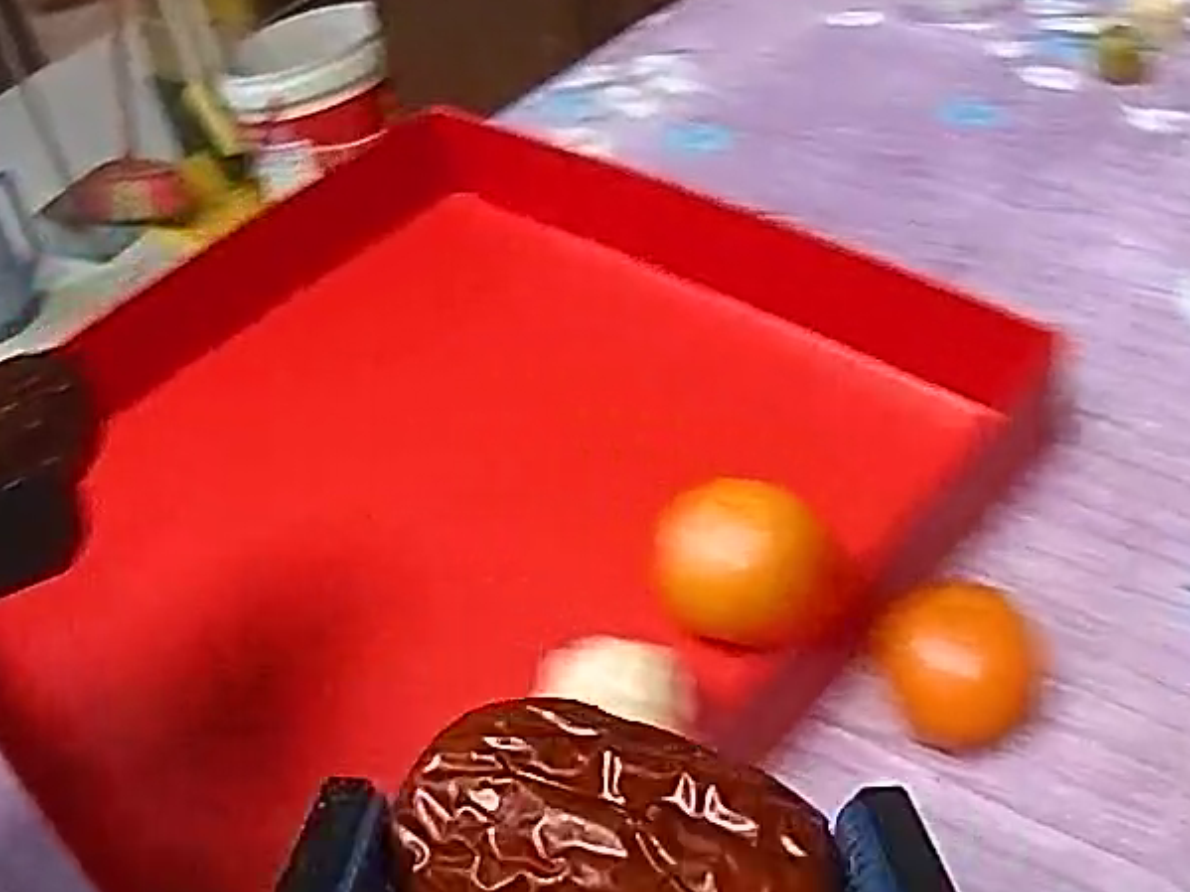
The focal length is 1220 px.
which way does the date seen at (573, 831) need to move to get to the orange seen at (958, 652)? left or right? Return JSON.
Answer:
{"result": "right"}
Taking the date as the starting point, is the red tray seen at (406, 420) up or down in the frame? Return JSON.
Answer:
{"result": "up"}
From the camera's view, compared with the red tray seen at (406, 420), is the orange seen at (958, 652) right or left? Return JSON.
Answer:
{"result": "right"}
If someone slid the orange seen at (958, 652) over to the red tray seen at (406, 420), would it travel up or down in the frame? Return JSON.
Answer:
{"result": "up"}
